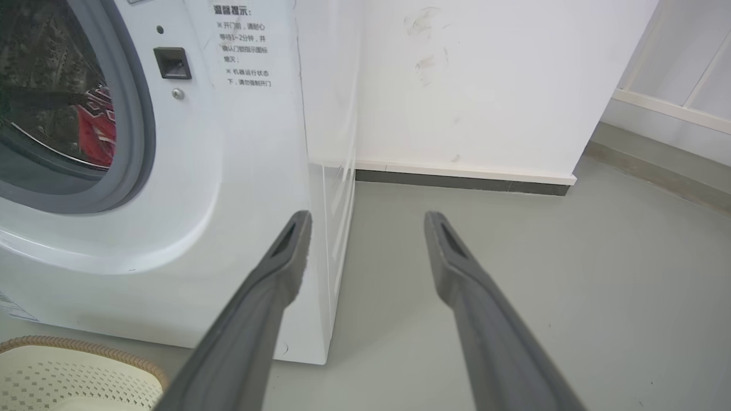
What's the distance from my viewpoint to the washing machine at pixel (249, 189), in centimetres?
Estimated at 24.9cm.
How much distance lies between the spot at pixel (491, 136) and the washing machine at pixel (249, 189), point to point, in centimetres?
~75.9cm
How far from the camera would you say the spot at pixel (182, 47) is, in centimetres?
Close to 19.8cm.
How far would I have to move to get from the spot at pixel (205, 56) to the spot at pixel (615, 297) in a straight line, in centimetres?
Approximately 85.2cm.
